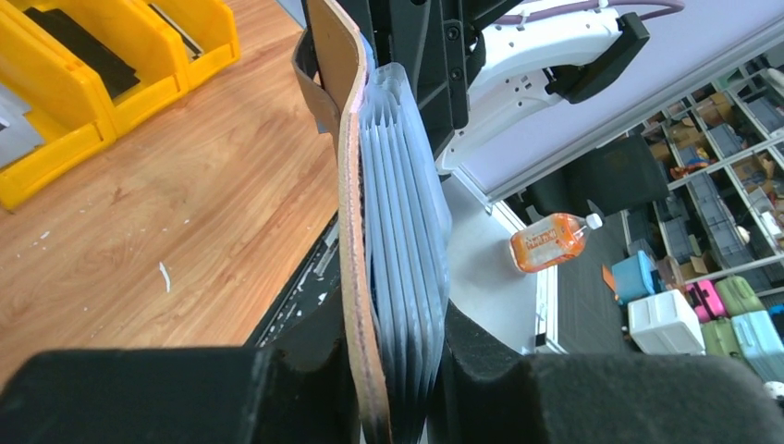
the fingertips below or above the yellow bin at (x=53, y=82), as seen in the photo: Below
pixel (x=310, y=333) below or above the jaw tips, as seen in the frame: Below
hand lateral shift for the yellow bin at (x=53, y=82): Left by 33cm
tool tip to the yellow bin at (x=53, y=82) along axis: 26cm
